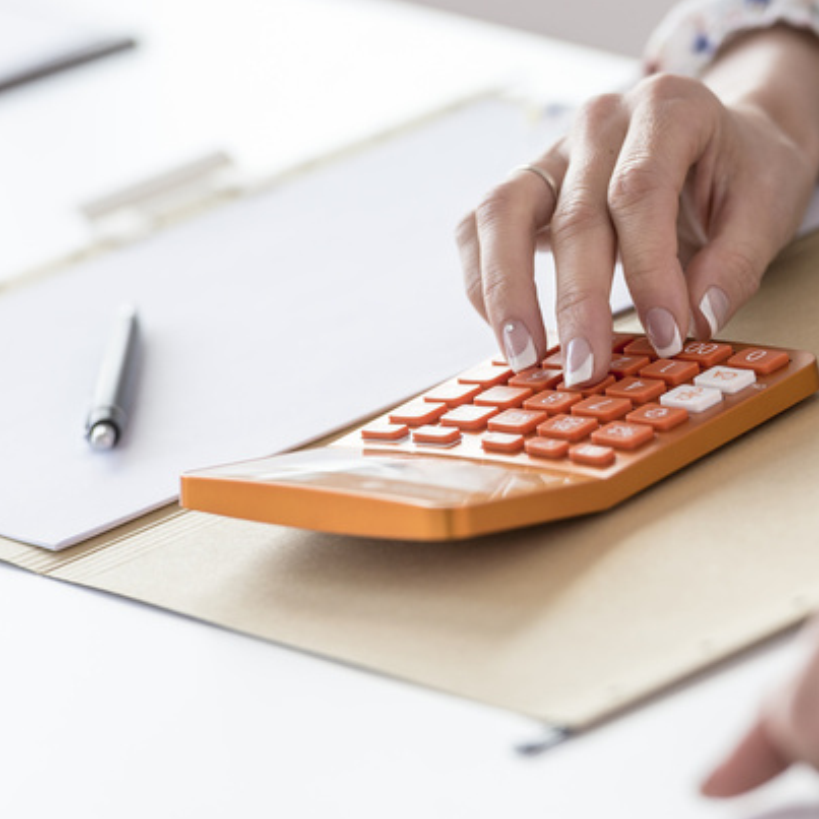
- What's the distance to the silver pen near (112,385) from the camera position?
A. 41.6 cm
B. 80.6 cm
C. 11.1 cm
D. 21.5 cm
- B.
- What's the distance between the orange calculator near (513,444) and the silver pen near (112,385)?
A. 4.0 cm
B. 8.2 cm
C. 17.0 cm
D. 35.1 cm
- C.
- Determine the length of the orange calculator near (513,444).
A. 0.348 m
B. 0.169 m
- B.
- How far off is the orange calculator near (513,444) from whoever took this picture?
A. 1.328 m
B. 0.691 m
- B.
